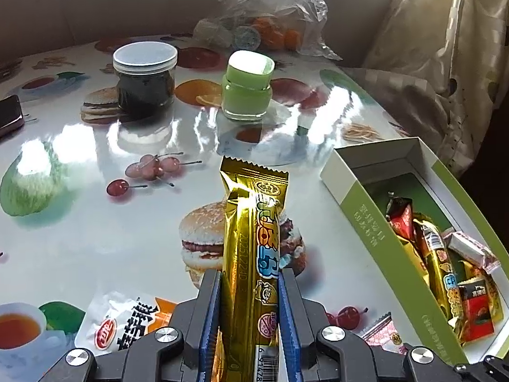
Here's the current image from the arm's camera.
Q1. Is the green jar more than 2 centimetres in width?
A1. yes

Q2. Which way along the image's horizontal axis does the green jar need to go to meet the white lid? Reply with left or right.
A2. left

